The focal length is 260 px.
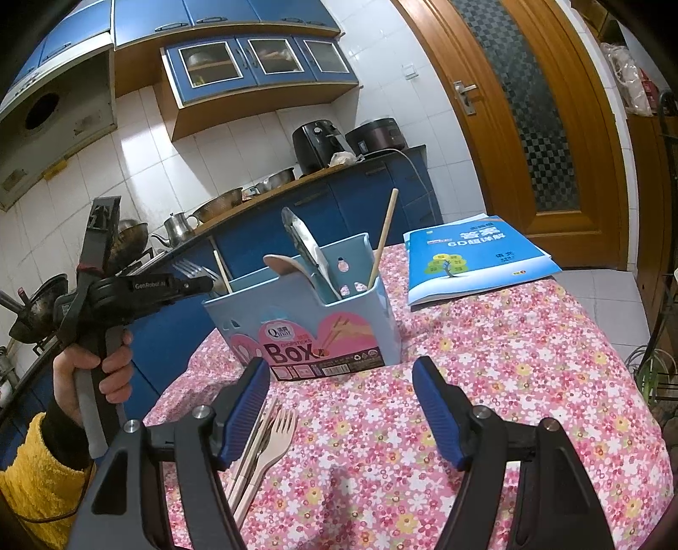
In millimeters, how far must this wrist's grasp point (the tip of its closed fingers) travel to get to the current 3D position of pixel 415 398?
92

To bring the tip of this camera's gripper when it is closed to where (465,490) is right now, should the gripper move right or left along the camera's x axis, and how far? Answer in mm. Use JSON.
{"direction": "right", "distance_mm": 29}

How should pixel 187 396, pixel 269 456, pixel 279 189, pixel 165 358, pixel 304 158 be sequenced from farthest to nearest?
pixel 304 158, pixel 279 189, pixel 165 358, pixel 187 396, pixel 269 456

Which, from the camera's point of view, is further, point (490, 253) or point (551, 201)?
point (551, 201)

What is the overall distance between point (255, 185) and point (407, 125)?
0.938m

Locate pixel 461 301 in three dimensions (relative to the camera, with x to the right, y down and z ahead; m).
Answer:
(0.135, 0.008, 0.267)

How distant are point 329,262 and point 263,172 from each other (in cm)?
121.9

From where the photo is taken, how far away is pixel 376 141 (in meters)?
1.202

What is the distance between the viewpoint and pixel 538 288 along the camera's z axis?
22.1cm

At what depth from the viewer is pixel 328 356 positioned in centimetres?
24.0

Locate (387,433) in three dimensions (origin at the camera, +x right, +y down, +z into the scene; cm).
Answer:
(3.4, 10.0, 16.6)

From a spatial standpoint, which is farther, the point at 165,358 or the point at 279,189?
the point at 279,189

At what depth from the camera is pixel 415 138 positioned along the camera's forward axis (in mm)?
1277

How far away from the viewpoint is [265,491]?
0.150m

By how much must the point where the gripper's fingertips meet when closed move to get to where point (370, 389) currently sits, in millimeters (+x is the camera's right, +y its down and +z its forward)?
(25, 45, 83)

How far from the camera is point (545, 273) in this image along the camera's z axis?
0.226 m

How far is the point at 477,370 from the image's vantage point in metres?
0.178

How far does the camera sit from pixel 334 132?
1.088 metres

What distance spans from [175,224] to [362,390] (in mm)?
1060

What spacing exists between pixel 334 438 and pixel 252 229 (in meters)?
0.681

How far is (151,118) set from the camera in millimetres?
793

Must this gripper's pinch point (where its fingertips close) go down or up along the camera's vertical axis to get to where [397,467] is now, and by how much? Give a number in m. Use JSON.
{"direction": "down", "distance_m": 0.075}

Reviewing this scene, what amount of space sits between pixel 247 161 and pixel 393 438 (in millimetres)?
1387

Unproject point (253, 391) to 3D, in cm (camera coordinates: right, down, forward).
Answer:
(-3.4, 3.8, 9.3)

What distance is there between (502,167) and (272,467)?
54.00 inches

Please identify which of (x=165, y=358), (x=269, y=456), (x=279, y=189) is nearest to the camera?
(x=269, y=456)

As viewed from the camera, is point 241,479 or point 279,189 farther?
point 279,189
